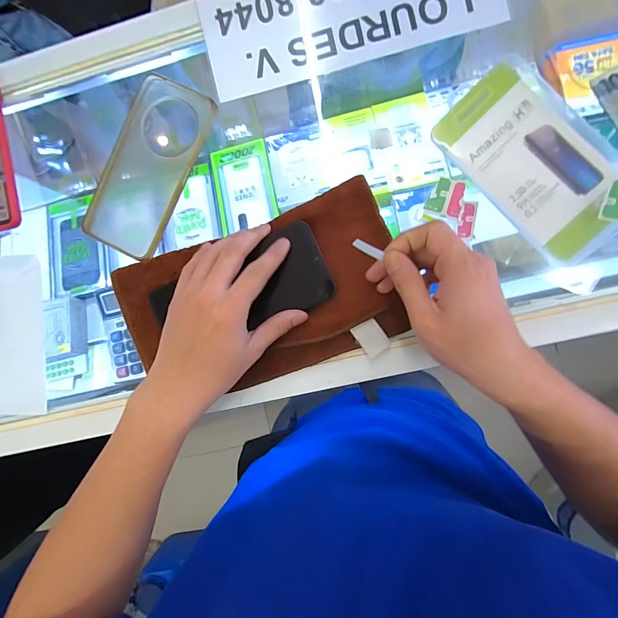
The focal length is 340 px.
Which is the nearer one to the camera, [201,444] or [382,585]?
[382,585]

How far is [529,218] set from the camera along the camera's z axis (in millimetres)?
306

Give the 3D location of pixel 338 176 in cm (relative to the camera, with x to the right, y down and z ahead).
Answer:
(5.0, -22.3, 57.0)

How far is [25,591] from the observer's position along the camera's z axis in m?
0.274

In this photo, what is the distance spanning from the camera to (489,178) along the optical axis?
1.018 feet

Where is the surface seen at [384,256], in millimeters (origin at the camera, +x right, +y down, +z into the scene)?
(61, -42, 272)

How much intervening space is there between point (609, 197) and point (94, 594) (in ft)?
1.717

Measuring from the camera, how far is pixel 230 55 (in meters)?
0.336

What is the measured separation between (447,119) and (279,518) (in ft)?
1.244

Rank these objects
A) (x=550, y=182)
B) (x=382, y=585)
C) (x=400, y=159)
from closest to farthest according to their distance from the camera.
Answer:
(x=382, y=585) < (x=550, y=182) < (x=400, y=159)

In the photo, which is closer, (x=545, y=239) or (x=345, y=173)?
(x=545, y=239)

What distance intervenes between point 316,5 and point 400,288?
0.959 ft

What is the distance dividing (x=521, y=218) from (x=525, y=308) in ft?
0.270

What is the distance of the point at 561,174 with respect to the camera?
302mm

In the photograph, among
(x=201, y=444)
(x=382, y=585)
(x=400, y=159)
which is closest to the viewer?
(x=382, y=585)

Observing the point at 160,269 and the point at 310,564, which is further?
the point at 160,269

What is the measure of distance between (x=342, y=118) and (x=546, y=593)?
2.084 ft

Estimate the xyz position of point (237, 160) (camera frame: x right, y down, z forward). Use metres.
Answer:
(-0.128, -0.265, 0.603)

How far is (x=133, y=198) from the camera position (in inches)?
25.04

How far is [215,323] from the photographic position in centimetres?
26.4

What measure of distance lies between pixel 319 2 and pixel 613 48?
50.8 centimetres

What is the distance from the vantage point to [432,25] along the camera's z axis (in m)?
0.318

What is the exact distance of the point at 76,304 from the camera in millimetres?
601
